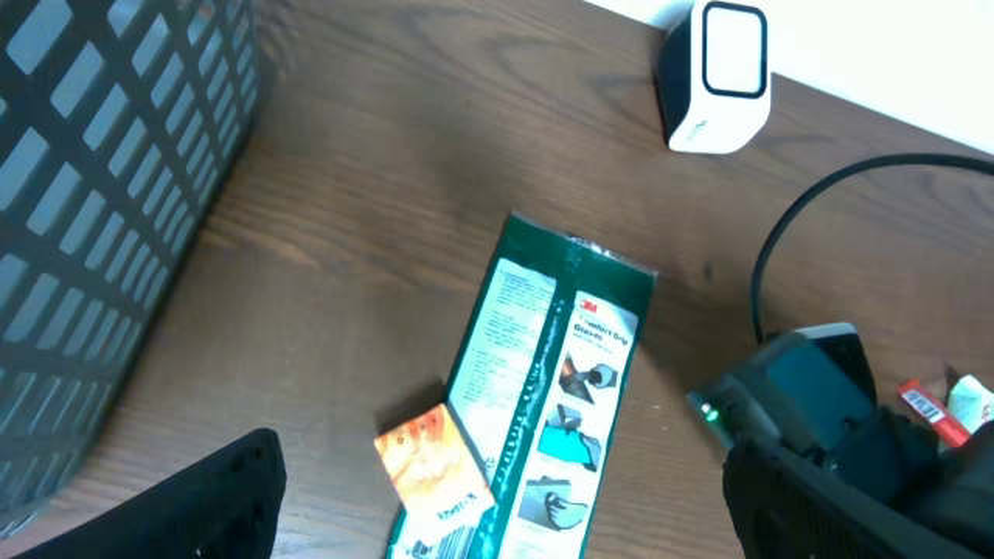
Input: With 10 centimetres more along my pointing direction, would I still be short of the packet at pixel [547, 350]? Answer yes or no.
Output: yes
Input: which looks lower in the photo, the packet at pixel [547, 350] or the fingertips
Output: In the photo, the fingertips appear lower than the packet at pixel [547, 350].
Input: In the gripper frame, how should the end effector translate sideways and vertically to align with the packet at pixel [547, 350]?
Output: To line the gripper up with the packet at pixel [547, 350] in its own frame, it should move 4 centimetres right and 15 centimetres down.
